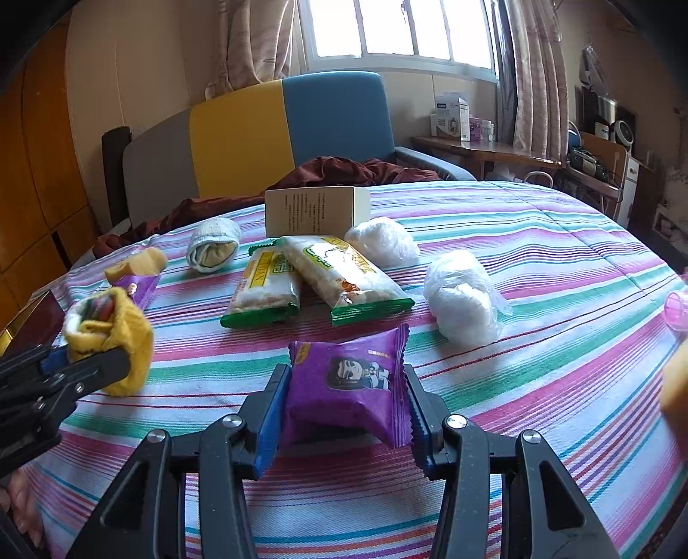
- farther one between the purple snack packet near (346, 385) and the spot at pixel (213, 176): the spot at pixel (213, 176)
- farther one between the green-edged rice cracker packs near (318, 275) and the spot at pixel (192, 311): the spot at pixel (192, 311)
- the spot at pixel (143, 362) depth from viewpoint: 11.4 cm
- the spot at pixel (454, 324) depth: 13.3 cm
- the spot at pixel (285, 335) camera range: 16.3 cm
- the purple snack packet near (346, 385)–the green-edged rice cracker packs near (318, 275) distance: 8.8 cm
